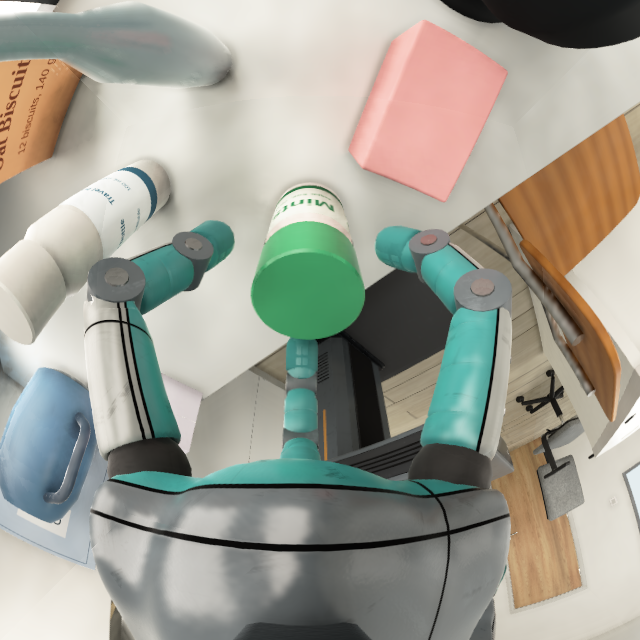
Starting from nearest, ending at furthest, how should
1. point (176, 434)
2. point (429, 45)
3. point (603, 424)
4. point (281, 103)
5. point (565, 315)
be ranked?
point (176, 434) < point (429, 45) < point (281, 103) < point (565, 315) < point (603, 424)

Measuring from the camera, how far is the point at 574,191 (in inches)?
13.46

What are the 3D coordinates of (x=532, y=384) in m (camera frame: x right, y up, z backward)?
(1.537, -0.467, -1.634)

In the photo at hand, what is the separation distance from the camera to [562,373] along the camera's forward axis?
1093mm

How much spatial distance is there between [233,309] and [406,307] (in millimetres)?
627

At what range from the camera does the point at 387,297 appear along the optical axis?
0.76 m

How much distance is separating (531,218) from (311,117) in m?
0.46

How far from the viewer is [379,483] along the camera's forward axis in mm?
32

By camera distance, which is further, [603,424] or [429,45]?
[603,424]

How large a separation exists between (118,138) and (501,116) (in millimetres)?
275

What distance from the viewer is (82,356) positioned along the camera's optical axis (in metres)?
0.30

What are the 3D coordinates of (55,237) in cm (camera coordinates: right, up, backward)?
(-11.1, 3.5, -8.0)

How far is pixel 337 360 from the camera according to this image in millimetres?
772

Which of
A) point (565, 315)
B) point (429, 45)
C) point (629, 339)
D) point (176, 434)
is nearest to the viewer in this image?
point (176, 434)

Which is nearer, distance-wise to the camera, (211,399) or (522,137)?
(522,137)

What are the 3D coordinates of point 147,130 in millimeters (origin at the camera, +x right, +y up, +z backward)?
(-119, 131, -142)

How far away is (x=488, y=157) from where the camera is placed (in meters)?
0.16

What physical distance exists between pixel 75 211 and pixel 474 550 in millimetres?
173

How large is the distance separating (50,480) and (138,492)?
0.43 m

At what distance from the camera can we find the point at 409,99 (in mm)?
97

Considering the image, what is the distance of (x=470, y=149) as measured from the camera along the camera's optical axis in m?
0.11

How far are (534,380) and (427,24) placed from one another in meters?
2.20
